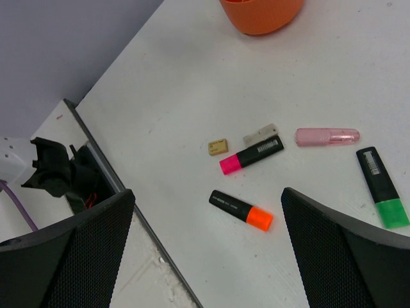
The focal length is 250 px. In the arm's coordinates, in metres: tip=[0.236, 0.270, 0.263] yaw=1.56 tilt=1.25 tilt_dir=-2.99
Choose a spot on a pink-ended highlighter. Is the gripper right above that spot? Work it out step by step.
Pink-ended highlighter: pixel (250, 155)
Going straight down, the gripper lands at: (286, 222)
Offset right in the picture ≈ -0.042 m
Offset up in the picture ≈ 0.105 m
Picture right, in the arm's axes = (cos(yaw), sin(yaw)) = (cos(1.56), sin(1.56)) = (0.011, 1.000)
Picture up, in the arm's axes = (-sin(yaw), cos(yaw)) = (-1.000, 0.011)
Move = offset right * picture right + offset up * picture up = -0.042 * (0.011, 1.000) + 0.105 * (-1.000, 0.011) = (-0.105, -0.041) m
Goal = tip + move = (0.236, 0.270) + (-0.105, -0.041) = (0.131, 0.229) m
Length of the move = sqrt((-0.105)^2 + (-0.041)^2) = 0.113 m
Lined up (within 0.02 m)? 0.113 >= 0.02, so no
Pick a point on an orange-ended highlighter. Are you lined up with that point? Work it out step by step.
Orange-ended highlighter: pixel (240, 210)
Going straight down, the gripper lands at: (286, 222)
Offset right in the picture ≈ -0.063 m
Offset up in the picture ≈ 0.019 m
Picture right, in the arm's axes = (cos(yaw), sin(yaw)) = (cos(1.56), sin(1.56)) = (0.011, 1.000)
Picture up, in the arm's axes = (-sin(yaw), cos(yaw)) = (-1.000, 0.011)
Move = offset right * picture right + offset up * picture up = -0.063 * (0.011, 1.000) + 0.019 * (-1.000, 0.011) = (-0.020, -0.063) m
Goal = tip + move = (0.236, 0.270) + (-0.020, -0.063) = (0.216, 0.207) m
Length of the move = sqrt((-0.020)^2 + (-0.063)^2) = 0.066 m
Lined up (within 0.02 m)? 0.066 >= 0.02, so no
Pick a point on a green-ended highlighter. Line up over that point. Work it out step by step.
Green-ended highlighter: pixel (382, 186)
Going straight down, the gripper lands at: (286, 222)
Offset right in the picture ≈ 0.125 m
Offset up in the picture ≈ 0.036 m
Picture right, in the arm's axes = (cos(yaw), sin(yaw)) = (cos(1.56), sin(1.56)) = (0.011, 1.000)
Picture up, in the arm's axes = (-sin(yaw), cos(yaw)) = (-1.000, 0.011)
Move = offset right * picture right + offset up * picture up = 0.125 * (0.011, 1.000) + 0.036 * (-1.000, 0.011) = (-0.035, 0.125) m
Goal = tip + move = (0.236, 0.270) + (-0.035, 0.125) = (0.201, 0.395) m
Length of the move = sqrt((-0.035)^2 + 0.125^2) = 0.130 m
Lined up before moving (within 0.02 m)? 0.130 >= 0.02, so no
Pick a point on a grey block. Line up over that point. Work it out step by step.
Grey block: pixel (259, 135)
Going straight down, the gripper lands at: (286, 222)
Offset right in the picture ≈ -0.028 m
Offset up in the picture ≈ 0.138 m
Picture right, in the arm's axes = (cos(yaw), sin(yaw)) = (cos(1.56), sin(1.56)) = (0.011, 1.000)
Picture up, in the arm's axes = (-sin(yaw), cos(yaw)) = (-1.000, 0.011)
Move = offset right * picture right + offset up * picture up = -0.028 * (0.011, 1.000) + 0.138 * (-1.000, 0.011) = (-0.138, -0.026) m
Goal = tip + move = (0.236, 0.270) + (-0.138, -0.026) = (0.098, 0.244) m
Length of the move = sqrt((-0.138)^2 + (-0.026)^2) = 0.140 m
Lined up before moving (within 0.02 m)? 0.140 >= 0.02, so no
